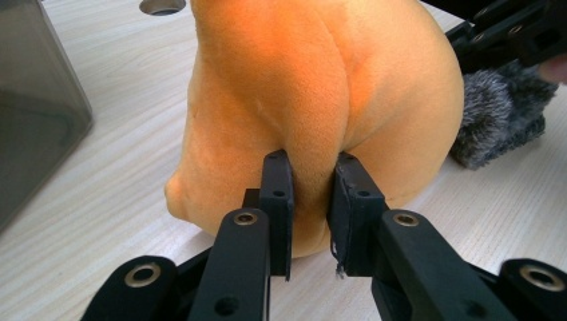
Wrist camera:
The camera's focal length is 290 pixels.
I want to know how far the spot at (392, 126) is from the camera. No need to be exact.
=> ~10 centimeters
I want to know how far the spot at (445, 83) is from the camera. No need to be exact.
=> ~11 centimeters
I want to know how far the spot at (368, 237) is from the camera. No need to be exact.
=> ~7 centimeters
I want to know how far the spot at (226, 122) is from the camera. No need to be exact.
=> ~9 centimeters
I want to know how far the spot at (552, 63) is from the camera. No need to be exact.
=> ~14 centimeters
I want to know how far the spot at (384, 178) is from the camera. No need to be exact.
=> ~11 centimeters
